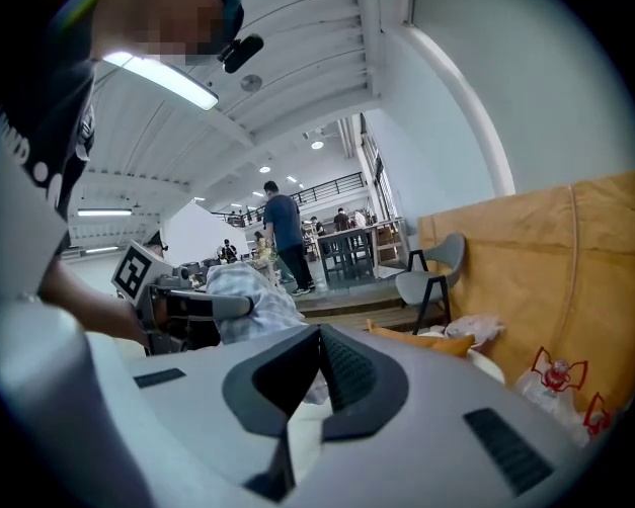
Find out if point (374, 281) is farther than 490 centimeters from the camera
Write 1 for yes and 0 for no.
0
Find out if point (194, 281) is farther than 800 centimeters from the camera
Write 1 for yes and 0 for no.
0
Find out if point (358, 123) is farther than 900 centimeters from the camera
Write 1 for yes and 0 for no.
0
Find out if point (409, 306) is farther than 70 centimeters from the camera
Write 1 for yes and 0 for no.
1
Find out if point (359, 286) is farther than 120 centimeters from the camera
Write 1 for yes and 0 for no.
1
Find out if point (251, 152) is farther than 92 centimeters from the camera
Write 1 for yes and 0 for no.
1
